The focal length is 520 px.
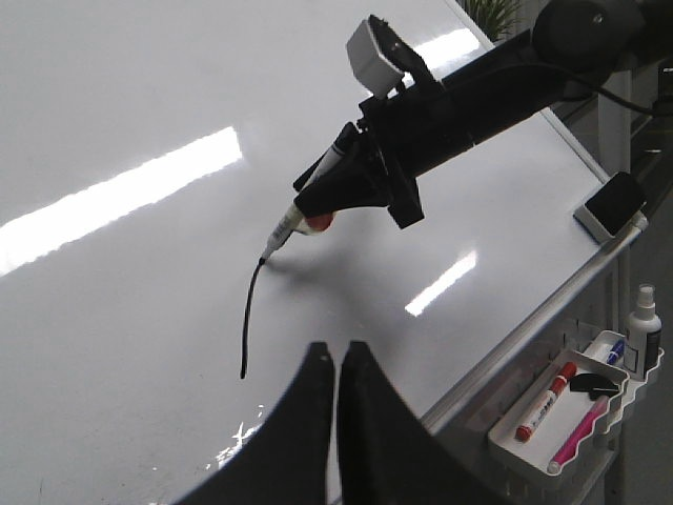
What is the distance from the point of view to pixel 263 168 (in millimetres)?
489

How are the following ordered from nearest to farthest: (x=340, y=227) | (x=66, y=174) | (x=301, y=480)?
(x=301, y=480) < (x=66, y=174) < (x=340, y=227)

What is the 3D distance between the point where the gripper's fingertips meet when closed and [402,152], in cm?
26.7

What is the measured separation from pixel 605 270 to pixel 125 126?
549 millimetres

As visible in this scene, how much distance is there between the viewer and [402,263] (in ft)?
1.66

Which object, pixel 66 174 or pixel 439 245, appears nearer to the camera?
pixel 66 174

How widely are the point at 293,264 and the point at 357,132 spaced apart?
13.6cm

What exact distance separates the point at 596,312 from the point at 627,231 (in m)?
0.14

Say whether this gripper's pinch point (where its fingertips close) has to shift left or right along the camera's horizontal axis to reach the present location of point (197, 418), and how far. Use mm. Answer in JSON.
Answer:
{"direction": "left", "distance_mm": 97}

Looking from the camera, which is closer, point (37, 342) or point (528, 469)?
point (37, 342)

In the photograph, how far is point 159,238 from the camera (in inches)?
16.35

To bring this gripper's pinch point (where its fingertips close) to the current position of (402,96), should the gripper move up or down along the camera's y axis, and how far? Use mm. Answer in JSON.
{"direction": "up", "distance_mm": 126}

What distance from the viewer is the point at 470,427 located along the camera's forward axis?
22.24 inches

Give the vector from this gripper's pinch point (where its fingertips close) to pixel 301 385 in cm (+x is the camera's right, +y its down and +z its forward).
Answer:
(-0.6, -0.6, -2.5)

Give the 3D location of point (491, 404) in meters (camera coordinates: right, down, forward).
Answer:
(0.174, 0.195, 0.589)

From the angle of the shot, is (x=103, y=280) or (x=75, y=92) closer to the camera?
(x=103, y=280)

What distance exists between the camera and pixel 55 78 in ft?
1.45

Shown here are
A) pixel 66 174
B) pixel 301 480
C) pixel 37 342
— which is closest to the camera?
pixel 301 480

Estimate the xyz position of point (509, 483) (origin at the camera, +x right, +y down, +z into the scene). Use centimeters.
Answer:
(20.3, 29.7, 61.8)

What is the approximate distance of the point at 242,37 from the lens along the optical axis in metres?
0.56

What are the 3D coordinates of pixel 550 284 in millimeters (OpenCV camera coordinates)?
(235, 58, 574)

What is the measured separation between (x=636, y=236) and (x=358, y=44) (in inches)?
19.71

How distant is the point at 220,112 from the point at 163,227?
0.14 meters

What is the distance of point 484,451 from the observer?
0.58 m

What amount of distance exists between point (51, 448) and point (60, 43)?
0.34 m

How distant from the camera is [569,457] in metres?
0.55

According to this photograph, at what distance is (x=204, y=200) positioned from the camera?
0.45 m
